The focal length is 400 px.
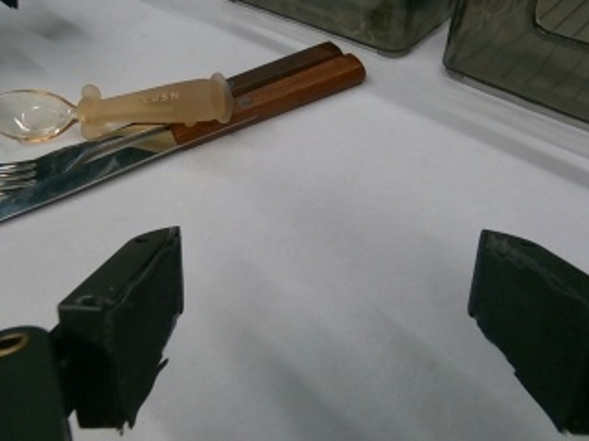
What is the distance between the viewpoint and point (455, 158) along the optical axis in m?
0.17

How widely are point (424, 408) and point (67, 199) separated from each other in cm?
16.5

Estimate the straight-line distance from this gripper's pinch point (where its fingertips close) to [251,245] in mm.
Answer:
43

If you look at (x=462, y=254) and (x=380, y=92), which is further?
(x=380, y=92)

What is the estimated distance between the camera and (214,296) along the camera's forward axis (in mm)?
138

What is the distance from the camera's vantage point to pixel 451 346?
119 mm

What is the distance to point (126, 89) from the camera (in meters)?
0.23

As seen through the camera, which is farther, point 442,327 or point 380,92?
point 380,92

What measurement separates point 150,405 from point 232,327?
33 mm

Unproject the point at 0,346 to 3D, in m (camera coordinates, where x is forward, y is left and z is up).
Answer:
(0.055, 0.041, -0.018)

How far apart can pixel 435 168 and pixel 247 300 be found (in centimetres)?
9.2

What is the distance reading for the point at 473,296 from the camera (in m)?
0.10

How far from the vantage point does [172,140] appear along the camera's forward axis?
0.18 metres

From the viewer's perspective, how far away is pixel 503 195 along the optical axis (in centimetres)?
15.1

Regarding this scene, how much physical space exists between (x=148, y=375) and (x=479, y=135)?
0.16 meters

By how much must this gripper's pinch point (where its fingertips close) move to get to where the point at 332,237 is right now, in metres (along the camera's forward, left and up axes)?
(0.035, -0.007, 0.002)

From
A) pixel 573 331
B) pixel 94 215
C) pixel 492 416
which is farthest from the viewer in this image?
pixel 94 215

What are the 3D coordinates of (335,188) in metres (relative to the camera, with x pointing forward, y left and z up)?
(0.161, -0.017, 0.013)

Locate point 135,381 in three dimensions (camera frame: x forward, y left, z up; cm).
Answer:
(6.3, 2.6, -2.6)

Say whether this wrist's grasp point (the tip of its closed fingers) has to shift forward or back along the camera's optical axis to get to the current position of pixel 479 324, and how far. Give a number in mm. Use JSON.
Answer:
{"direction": "back", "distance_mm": 18}

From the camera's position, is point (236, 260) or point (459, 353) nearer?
point (459, 353)

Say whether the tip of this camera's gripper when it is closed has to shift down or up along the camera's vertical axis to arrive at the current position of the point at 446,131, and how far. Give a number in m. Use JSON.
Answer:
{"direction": "up", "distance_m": 0.047}

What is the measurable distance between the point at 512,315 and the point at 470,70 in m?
0.14

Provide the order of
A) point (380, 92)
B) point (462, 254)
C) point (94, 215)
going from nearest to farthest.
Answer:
point (462, 254) < point (94, 215) < point (380, 92)

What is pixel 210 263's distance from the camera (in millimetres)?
147

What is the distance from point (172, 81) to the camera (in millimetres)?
224
